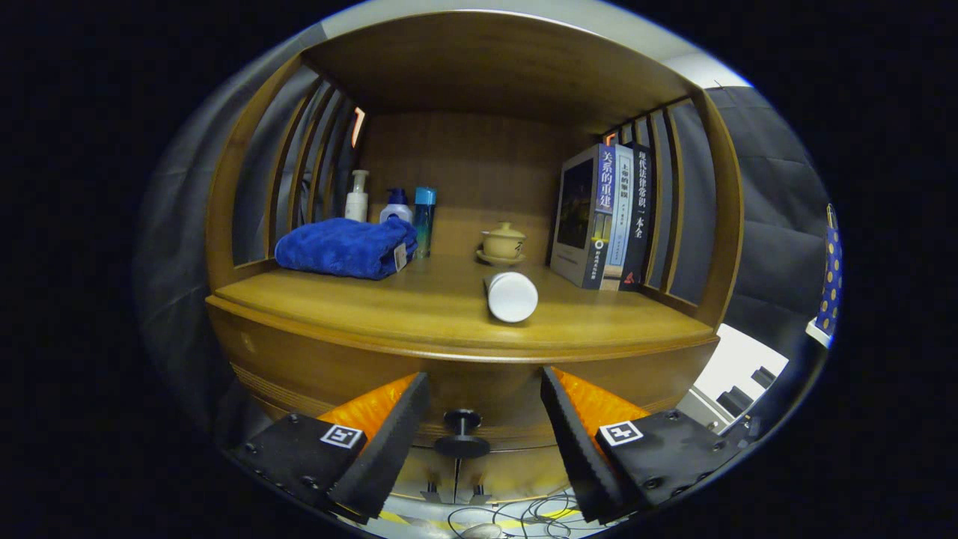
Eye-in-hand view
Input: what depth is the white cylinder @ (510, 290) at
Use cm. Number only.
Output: 18.5
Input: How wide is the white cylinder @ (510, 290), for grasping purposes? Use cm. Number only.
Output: 3.8
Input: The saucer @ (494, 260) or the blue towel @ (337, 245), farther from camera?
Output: saucer
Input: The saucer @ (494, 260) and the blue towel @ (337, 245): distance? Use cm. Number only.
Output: 28.0
